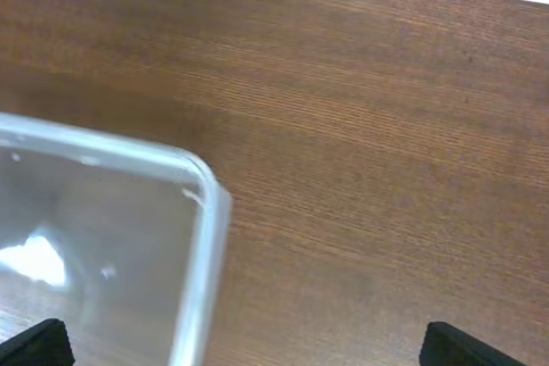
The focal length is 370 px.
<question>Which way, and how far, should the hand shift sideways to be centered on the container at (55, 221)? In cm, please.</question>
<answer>left by 18.2</answer>
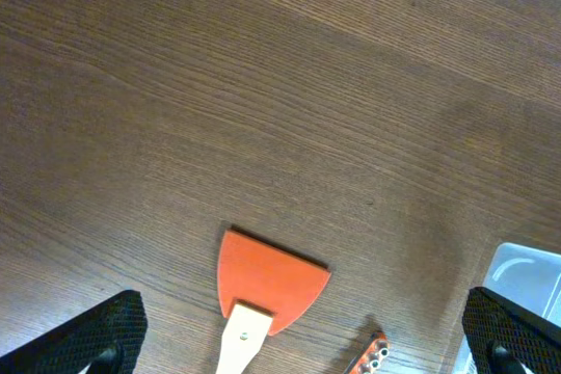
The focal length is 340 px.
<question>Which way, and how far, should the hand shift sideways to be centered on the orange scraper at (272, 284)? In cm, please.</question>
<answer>left by 3.0</answer>
